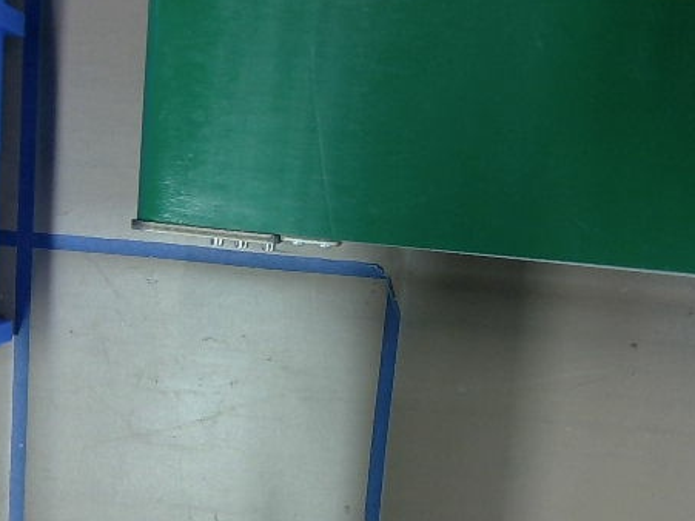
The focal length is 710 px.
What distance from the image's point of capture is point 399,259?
463 millimetres

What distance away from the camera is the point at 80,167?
18.10 inches

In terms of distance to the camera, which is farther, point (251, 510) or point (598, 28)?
point (251, 510)

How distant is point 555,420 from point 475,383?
60 millimetres

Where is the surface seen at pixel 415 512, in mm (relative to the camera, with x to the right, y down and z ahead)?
(46, 171, 476)

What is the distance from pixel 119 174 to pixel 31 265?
3.26 inches

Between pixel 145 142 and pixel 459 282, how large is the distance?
21.0cm

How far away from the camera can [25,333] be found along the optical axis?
469 millimetres

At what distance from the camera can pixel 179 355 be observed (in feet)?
1.540

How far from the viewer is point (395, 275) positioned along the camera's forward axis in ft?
1.521

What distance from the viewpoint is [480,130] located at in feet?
1.269

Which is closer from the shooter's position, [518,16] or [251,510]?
[518,16]

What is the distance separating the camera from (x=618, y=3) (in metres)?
0.382

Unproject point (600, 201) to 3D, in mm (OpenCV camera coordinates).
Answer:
(137, -32, 389)

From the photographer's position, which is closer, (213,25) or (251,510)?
(213,25)

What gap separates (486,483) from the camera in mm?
474

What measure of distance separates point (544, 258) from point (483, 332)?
0.300ft

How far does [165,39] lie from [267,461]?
27.0 centimetres

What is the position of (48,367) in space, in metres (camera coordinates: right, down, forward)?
(-0.197, 0.071, 0.471)

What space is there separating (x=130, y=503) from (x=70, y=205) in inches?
7.95

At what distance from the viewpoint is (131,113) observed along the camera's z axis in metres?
0.457
